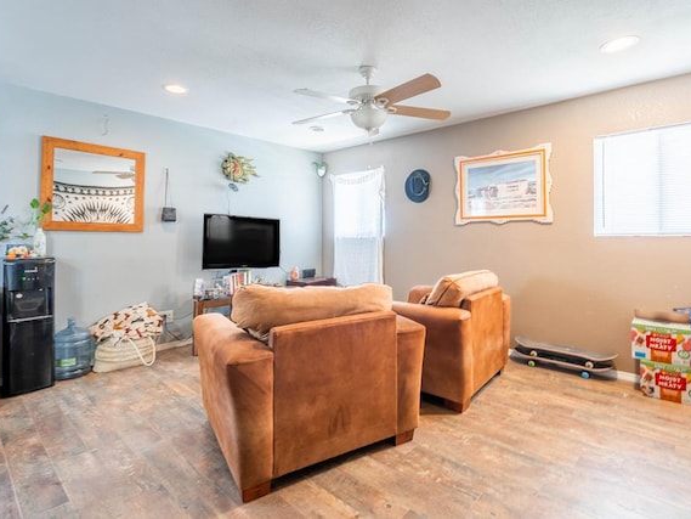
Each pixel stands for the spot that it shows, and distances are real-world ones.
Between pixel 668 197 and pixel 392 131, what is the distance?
2.67m

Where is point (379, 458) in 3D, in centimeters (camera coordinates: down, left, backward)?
(104, -18, -197)

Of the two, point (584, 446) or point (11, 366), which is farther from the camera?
point (11, 366)

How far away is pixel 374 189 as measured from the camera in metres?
4.84

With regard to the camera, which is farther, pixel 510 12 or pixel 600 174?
pixel 600 174

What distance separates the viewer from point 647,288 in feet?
9.70

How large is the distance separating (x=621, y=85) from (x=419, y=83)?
1947 millimetres

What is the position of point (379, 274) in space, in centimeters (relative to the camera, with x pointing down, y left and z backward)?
(19, -43, -479)

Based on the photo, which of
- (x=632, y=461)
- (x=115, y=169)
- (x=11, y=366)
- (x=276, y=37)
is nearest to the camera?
(x=632, y=461)

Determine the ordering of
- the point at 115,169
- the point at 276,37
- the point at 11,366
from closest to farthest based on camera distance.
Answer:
1. the point at 276,37
2. the point at 11,366
3. the point at 115,169

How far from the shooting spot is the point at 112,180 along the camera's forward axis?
11.9ft

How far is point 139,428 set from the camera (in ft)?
7.65

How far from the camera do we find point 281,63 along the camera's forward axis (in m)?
2.71

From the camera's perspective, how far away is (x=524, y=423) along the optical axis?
233cm

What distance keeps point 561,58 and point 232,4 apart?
2142 mm

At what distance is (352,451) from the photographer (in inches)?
80.6

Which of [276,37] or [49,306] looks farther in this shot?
[49,306]

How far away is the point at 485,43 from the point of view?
2.38 metres

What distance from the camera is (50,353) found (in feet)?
9.87

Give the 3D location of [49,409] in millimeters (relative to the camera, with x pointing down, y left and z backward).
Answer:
(1015, 2010, -2628)

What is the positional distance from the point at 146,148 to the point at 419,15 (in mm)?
2971

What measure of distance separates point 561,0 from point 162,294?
4033mm

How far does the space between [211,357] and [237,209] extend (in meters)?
3.08
